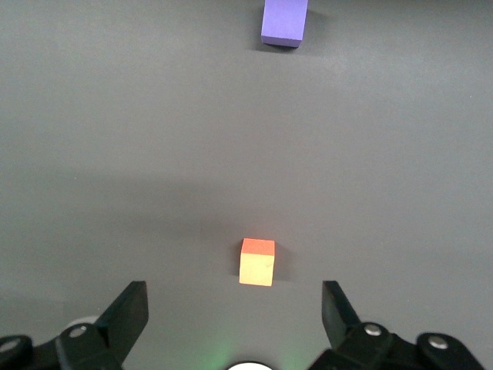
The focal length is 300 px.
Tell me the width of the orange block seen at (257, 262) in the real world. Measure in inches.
2.4
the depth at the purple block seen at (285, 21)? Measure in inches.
16.9
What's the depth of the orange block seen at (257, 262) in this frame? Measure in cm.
52.9
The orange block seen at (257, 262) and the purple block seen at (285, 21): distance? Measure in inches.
15.3
